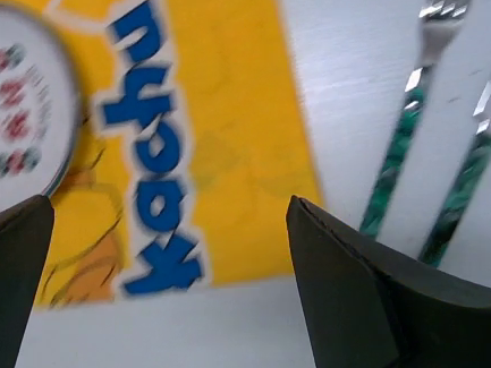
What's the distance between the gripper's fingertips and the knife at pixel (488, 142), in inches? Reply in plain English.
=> The gap between the jaw tips and the knife at pixel (488, 142) is about 9.6 inches.
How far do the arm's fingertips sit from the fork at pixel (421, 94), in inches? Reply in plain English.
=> The straight-line distance between the gripper tips and the fork at pixel (421, 94) is 9.0 inches.
